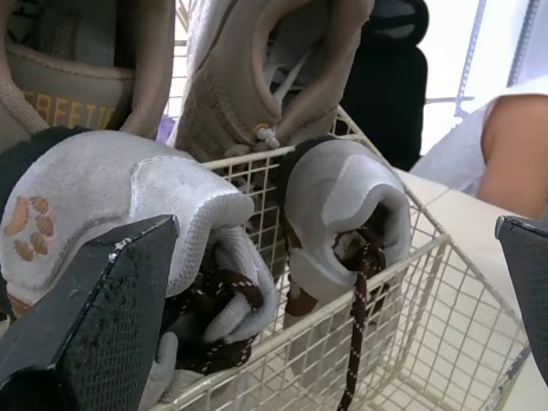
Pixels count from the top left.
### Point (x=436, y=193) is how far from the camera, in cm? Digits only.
72.4

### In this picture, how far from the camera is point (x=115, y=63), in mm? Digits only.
190

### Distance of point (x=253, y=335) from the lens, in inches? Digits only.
5.9

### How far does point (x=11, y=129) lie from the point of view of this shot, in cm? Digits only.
13.8

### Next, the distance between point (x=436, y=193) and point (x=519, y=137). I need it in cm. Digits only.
19.3

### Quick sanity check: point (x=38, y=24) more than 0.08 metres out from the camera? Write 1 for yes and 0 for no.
1

